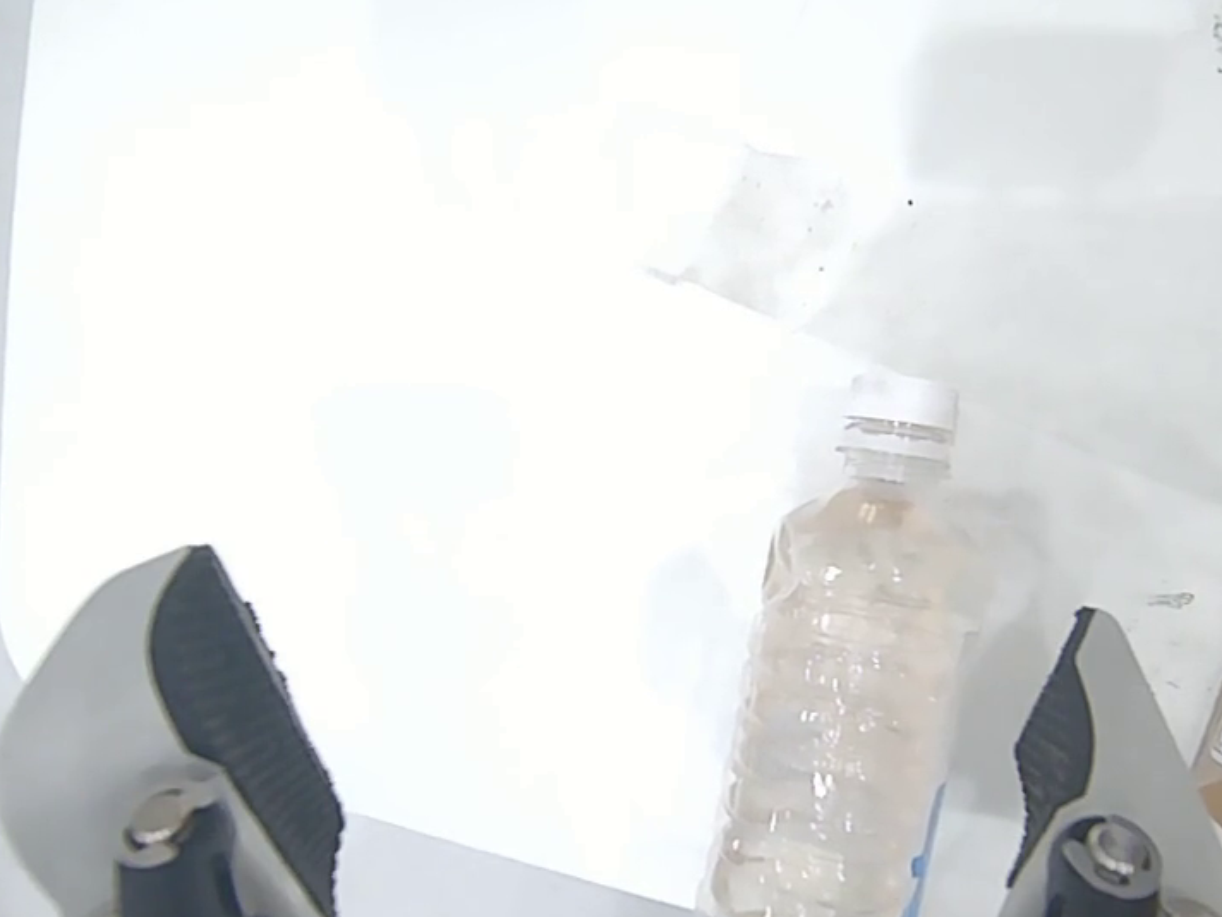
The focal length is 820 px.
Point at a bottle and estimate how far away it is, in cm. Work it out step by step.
Position in the image: (841, 747)
Opposite edges: (746, 674), (952, 716)
Span in pixels = √((952 − 746)² + (716 − 674)²) = 210 px
Actual span ≈ 5.8 cm
Distance = focal length × actual span ÷ span in pixels = 820 × 5.8 ÷ 210 = 22.6 cm
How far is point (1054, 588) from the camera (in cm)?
25.9
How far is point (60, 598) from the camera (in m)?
0.325
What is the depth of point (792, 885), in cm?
23.0
